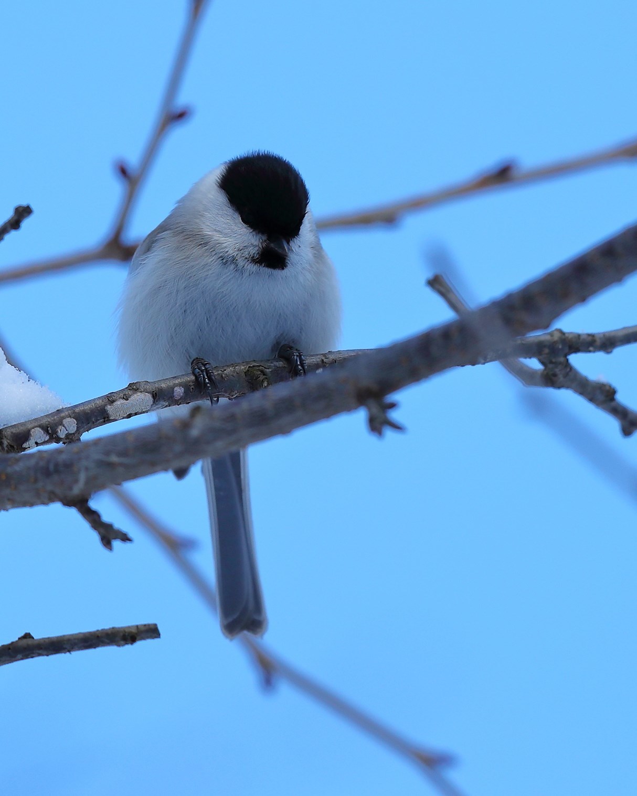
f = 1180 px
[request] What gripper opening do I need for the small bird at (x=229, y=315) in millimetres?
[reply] Roughly 49 mm
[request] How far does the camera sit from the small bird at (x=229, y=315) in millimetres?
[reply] Roughly 267 mm
